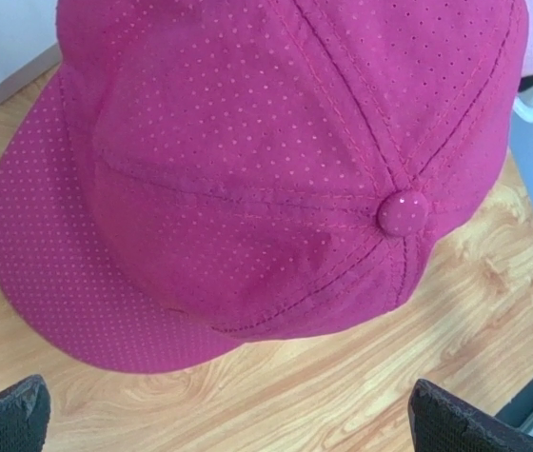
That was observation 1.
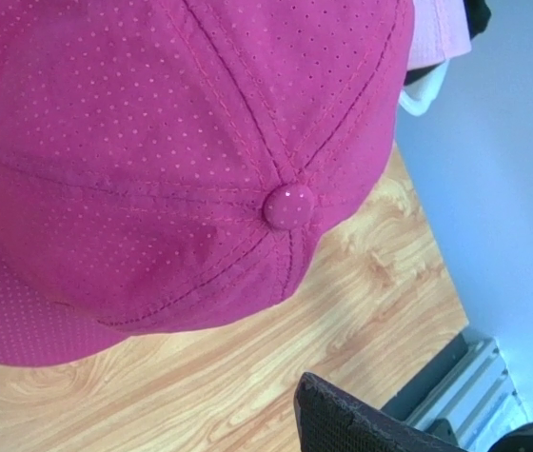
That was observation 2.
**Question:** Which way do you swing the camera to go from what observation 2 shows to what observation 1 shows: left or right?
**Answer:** left

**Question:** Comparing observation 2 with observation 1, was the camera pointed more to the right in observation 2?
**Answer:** yes

